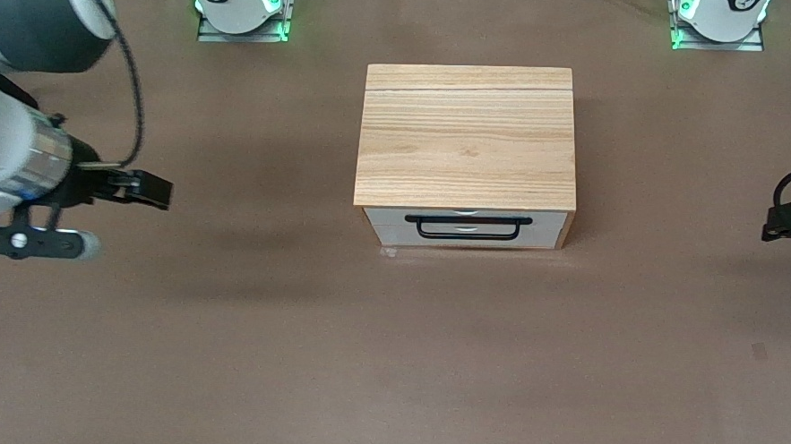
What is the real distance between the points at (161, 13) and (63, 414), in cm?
84.6
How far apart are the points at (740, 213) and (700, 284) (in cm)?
16.9
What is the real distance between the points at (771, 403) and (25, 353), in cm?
132.4
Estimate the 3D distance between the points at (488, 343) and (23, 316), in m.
0.851
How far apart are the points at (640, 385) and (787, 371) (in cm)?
26.2
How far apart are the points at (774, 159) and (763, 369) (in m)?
0.419
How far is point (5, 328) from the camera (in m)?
1.061
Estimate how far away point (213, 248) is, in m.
1.112
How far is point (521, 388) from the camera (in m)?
1.028
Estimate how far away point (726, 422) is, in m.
1.003
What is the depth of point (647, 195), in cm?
114.5
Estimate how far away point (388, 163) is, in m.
0.931
